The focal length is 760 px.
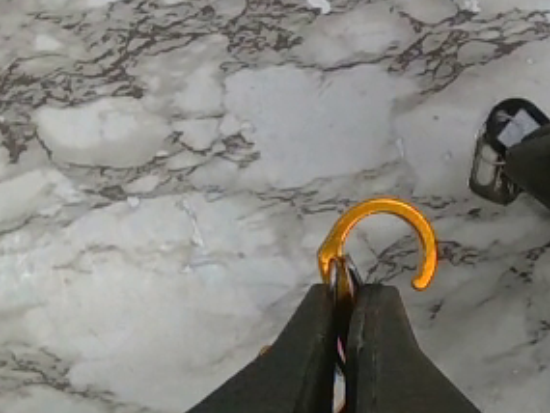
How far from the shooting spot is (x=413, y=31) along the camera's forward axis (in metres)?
0.26

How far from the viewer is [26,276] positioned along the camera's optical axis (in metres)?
0.24

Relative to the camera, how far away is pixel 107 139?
0.822 feet

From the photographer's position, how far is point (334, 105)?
257 millimetres

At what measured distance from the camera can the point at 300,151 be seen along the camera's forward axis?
255mm

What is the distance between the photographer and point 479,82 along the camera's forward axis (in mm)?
262

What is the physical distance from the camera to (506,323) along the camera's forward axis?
0.836 ft

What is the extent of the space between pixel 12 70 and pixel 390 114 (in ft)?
0.40

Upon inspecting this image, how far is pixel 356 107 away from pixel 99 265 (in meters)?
0.10

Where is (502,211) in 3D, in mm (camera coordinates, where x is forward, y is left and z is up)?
(259, -80, -2)

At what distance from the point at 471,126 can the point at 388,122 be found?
0.099ft

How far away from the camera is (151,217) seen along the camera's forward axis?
0.25 metres

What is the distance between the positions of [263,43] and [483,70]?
0.256 feet

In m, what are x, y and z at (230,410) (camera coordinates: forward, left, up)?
(0.086, 0.005, -0.023)

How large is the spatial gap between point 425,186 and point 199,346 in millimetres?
92

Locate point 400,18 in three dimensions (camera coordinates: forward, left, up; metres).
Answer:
(0.262, -0.044, 0.066)

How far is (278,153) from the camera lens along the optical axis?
254mm

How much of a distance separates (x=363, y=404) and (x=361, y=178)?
17.4cm
